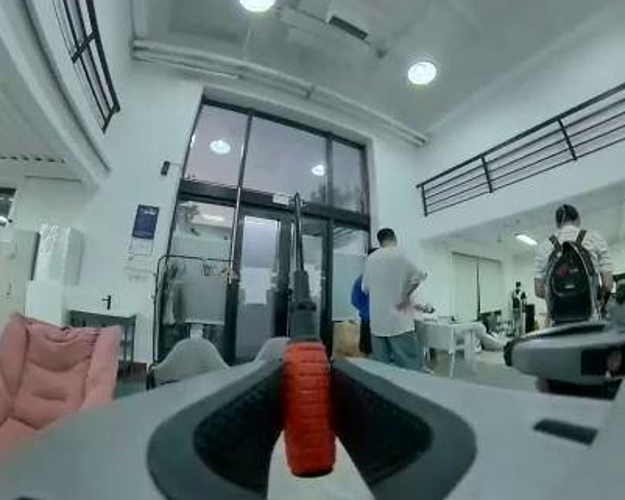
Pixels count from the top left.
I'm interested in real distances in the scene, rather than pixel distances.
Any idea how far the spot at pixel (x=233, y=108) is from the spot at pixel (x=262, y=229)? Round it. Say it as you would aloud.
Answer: Eight feet.
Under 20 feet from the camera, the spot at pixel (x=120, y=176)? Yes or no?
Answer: Yes.
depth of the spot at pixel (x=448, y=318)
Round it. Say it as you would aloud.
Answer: Seventeen feet.
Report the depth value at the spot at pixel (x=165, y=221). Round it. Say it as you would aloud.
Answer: Nine feet.
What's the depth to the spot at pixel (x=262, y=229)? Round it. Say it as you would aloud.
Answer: Twelve feet.
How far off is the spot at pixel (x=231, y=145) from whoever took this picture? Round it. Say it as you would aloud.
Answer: Twelve feet.
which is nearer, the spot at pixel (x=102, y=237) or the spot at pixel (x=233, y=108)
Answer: The spot at pixel (x=102, y=237).
